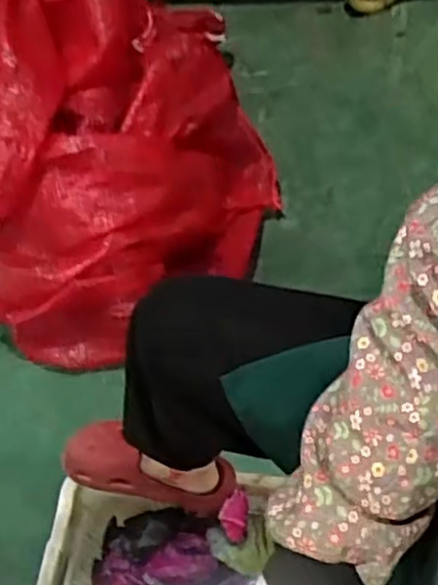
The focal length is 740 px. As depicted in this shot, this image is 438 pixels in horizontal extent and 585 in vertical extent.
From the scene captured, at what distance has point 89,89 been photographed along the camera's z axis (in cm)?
152.9

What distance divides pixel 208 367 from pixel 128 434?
28.8 cm

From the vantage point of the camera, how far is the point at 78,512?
3.846 feet

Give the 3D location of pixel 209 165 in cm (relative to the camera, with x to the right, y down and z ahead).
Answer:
(-1.5, -25.6, 169.5)

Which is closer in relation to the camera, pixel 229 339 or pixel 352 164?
pixel 229 339

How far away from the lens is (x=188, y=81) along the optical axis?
1626 mm

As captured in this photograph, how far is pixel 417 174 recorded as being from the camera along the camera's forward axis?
1.82 m

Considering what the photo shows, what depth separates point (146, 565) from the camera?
3.875 ft

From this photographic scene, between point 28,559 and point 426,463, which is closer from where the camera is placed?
point 426,463

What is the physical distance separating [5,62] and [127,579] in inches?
36.25

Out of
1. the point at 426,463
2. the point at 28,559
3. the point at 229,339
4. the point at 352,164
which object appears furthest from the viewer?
the point at 352,164

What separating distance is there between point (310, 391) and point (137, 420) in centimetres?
33.7

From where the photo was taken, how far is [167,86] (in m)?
1.57

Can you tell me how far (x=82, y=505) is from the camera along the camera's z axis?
3.860 feet

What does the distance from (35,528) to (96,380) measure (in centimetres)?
32.6

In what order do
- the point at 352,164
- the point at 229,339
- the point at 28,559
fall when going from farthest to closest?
the point at 352,164 → the point at 28,559 → the point at 229,339

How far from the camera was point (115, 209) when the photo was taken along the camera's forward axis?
1.49m

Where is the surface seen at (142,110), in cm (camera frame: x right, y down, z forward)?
(-14.1, -33.0, 154.8)

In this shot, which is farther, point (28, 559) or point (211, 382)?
point (28, 559)

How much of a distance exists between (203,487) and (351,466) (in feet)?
2.29

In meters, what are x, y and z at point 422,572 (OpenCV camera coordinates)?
(0.130, 0.177, 0.440)

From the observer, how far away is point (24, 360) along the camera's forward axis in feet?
5.42

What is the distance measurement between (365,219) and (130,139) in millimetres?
594
